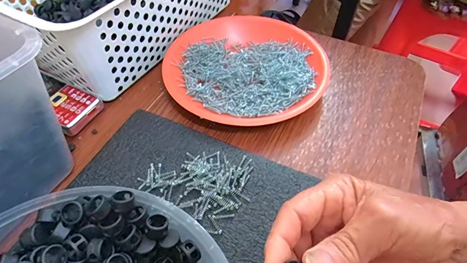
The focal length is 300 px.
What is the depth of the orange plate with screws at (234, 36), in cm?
37.4
